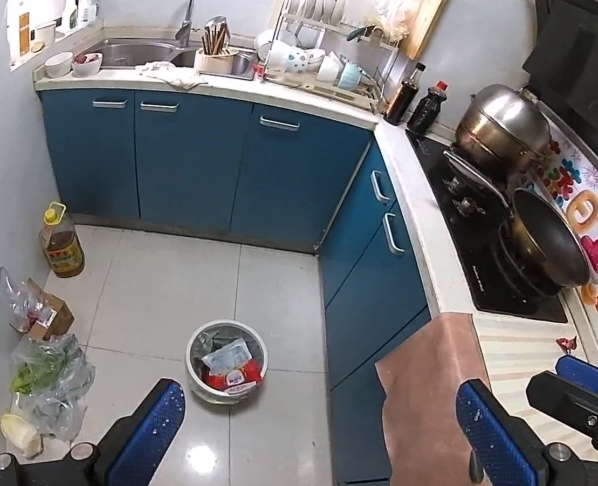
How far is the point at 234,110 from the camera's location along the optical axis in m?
1.000

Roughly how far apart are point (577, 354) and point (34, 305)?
1.700 m

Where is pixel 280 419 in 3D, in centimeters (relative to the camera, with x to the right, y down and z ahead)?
(-7.3, 63.0, 106.7)

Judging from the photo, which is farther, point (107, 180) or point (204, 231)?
point (204, 231)

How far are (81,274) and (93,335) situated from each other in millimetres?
311

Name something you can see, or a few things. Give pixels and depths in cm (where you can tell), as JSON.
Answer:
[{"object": "white trash bin", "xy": [227, 364], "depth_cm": 98.0}, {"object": "small red wrapper", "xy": [566, 343], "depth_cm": 61.4}, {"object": "wok", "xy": [545, 245]}, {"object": "oil bottle", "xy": [61, 242], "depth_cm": 107.3}, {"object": "cardboard box", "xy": [46, 315], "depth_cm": 92.3}]

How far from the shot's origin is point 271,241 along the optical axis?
1512 millimetres

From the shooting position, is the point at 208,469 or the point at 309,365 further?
the point at 309,365

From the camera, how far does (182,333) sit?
1.191 metres

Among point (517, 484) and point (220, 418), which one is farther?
point (220, 418)

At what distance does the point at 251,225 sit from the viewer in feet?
4.672

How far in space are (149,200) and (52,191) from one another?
1.532 ft

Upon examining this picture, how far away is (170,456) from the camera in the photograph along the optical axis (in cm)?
87.5

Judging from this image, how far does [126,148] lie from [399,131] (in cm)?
97.2

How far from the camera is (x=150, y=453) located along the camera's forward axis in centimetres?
7.7

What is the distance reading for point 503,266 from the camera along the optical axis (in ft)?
2.294

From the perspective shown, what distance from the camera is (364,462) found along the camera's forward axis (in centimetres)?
74.2

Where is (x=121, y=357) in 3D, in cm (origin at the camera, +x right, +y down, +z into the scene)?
(-67.6, 40.8, 105.5)
